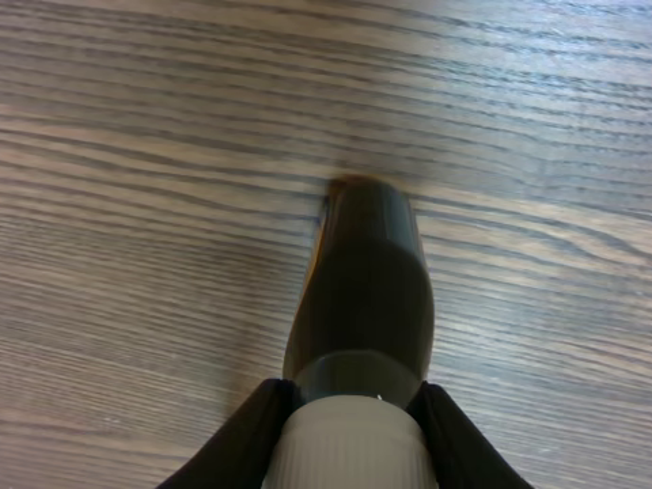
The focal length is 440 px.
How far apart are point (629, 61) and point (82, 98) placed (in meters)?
0.178

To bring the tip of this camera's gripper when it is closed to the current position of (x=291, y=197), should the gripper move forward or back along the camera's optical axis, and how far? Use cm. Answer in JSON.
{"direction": "forward", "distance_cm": 6.6}

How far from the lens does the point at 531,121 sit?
0.445 ft

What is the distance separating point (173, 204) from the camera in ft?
0.560

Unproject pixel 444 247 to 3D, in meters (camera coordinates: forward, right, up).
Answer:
(0.159, 0.043, -0.001)

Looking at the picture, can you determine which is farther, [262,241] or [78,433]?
[78,433]

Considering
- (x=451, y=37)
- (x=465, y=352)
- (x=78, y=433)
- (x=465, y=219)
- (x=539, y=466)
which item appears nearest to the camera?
(x=451, y=37)

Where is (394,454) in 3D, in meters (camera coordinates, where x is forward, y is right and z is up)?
(0.067, 0.011, -0.032)

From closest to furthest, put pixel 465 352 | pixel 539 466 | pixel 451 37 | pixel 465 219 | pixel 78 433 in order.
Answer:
pixel 451 37, pixel 465 219, pixel 465 352, pixel 539 466, pixel 78 433

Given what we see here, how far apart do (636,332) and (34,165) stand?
23.9 centimetres

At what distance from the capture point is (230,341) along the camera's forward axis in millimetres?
196

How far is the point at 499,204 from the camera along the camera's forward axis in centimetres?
14.9

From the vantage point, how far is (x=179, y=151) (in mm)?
161

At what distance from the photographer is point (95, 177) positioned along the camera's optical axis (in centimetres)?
17.2

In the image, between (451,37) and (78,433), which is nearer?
(451,37)

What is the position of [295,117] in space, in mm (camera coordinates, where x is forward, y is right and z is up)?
(148, -10, 42)

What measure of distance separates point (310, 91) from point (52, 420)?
0.734ft

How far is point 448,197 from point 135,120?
0.372 ft

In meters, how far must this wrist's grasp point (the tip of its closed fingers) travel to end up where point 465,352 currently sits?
0.098

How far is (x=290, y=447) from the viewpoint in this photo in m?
0.069

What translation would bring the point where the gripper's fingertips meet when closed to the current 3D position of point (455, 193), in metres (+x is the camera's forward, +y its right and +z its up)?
(0.055, 0.041, 0.051)

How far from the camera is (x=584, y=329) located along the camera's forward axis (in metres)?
0.164

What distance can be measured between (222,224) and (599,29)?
13.9 cm

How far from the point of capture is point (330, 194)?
0.158 meters

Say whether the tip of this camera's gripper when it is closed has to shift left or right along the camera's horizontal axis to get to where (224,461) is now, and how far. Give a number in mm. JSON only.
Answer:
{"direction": "left", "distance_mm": 18}

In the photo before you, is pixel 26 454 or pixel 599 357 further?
pixel 26 454

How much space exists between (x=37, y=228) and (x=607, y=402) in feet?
0.812
